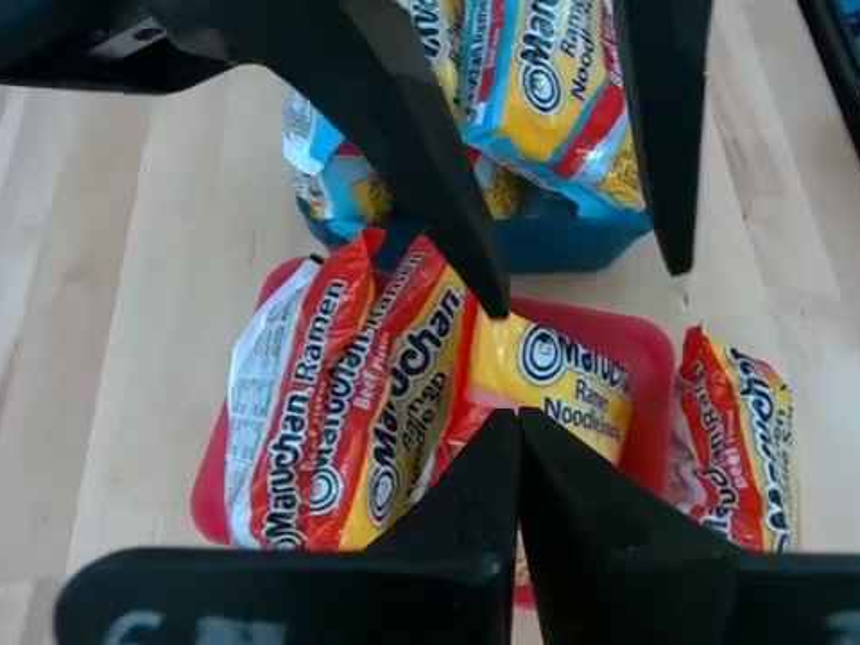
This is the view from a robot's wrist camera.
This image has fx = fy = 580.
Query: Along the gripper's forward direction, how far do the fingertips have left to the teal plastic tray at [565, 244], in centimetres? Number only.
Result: 20.6
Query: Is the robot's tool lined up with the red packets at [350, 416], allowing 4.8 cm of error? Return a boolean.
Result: false
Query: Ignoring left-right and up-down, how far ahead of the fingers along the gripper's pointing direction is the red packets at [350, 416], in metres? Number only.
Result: 0.078
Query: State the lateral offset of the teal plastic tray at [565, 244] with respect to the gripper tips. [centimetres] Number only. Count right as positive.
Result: +4.5
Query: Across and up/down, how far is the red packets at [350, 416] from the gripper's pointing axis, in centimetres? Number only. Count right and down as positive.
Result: (-4.7, +4.0)
